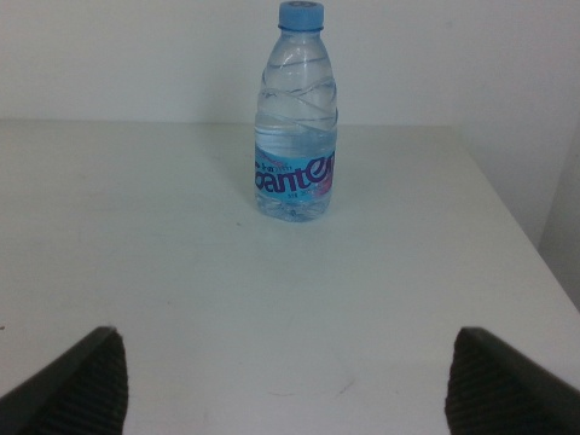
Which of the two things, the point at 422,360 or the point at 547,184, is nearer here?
the point at 422,360

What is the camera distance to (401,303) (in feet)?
1.230

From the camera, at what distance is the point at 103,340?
0.104 meters

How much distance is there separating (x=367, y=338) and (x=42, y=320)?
0.683 ft

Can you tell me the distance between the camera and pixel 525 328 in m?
0.358

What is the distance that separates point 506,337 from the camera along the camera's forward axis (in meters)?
0.349

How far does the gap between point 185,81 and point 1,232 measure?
275mm

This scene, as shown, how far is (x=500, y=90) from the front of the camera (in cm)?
63.2

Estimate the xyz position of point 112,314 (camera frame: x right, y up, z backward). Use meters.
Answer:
(-0.116, -0.064, -0.355)

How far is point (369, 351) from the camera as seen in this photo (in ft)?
1.096

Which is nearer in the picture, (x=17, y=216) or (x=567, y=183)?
(x=17, y=216)

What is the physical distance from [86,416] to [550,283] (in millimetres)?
378

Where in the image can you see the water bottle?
(296, 134)

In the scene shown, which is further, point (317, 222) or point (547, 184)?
point (547, 184)

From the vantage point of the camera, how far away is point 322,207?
0.461 metres

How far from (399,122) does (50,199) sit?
394 mm

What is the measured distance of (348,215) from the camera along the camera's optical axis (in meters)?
0.473

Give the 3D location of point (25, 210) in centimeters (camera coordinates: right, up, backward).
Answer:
(-22.7, 0.6, -46.2)
